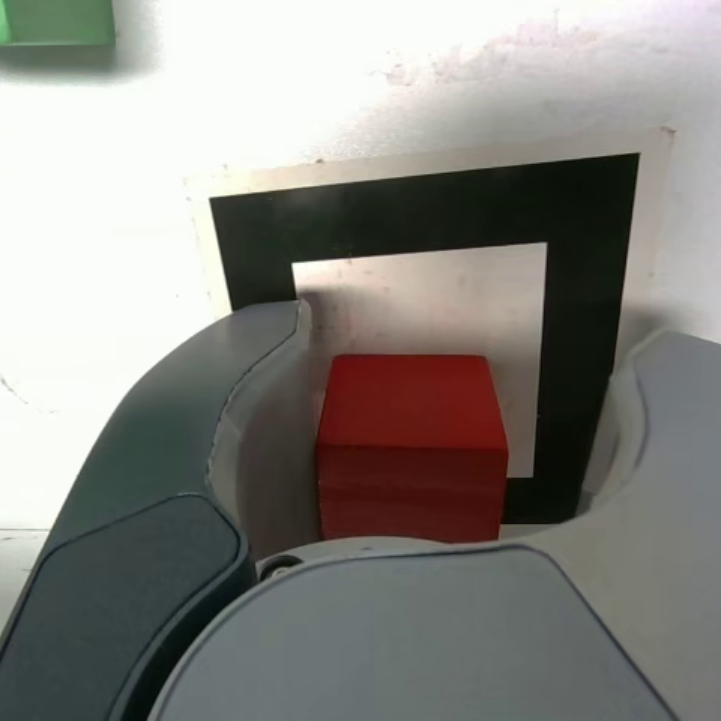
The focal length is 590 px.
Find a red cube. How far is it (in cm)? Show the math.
Location: (413, 446)
Endpoints: (317, 448), (506, 448)
Apparent span = 506 − 317 = 189 px
Actual span ≈ 3.9 cm
Distance = focal length × actual span / apparent span = 590 × 3.9 / 189 = 12.2 cm
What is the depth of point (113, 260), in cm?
15.5
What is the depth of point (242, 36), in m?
0.126
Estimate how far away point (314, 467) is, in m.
0.128
